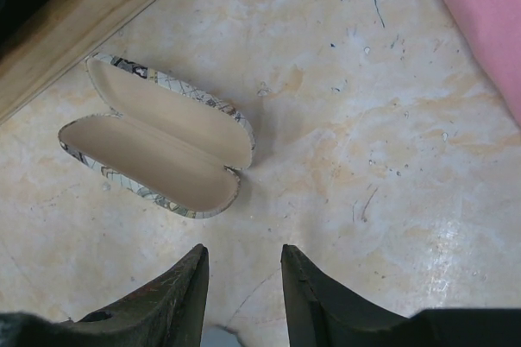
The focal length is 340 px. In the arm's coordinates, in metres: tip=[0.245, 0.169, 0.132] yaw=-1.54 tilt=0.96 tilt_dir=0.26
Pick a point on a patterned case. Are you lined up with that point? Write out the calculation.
Patterned case: at (148, 74)
Spot straight below the gripper: (296, 237)
Error right in the image ≈ -0.097 m
Error up in the image ≈ 0.119 m
Image right, in the arm's axes = (cos(yaw), sin(yaw)) = (cos(-1.54), sin(-1.54)) = (0.031, -1.000)
Image up, in the arm's axes = (-sin(yaw), cos(yaw)) = (1.000, 0.031)
Move = error right × image right + error up × image up = -0.097 × (0.031, -1.000) + 0.119 × (1.000, 0.031) = (0.116, 0.101) m
Target = tip + move = (0.245, 0.169) + (0.116, 0.101) = (0.361, 0.270) m
Length of the move = √(0.116² + 0.101²) = 0.154 m
Lined up (within 0.02 m)? 0.154 ≥ 0.02, so no
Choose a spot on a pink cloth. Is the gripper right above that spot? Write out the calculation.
Pink cloth: at (493, 22)
Spot straight below the gripper: (296, 237)
Error right in the image ≈ 0.128 m
Error up in the image ≈ 0.135 m
Image right, in the arm's axes = (cos(yaw), sin(yaw)) = (cos(-1.54), sin(-1.54)) = (0.031, -1.000)
Image up, in the arm's axes = (-sin(yaw), cos(yaw)) = (1.000, 0.031)
Move = error right × image right + error up × image up = 0.128 × (0.031, -1.000) + 0.135 × (1.000, 0.031) = (0.139, -0.124) m
Target = tip + move = (0.245, 0.169) + (0.139, -0.124) = (0.384, 0.045) m
Length of the move = √(0.139² + (-0.124)²) = 0.186 m
Lined up (within 0.02 m)? 0.186 ≥ 0.02, so no
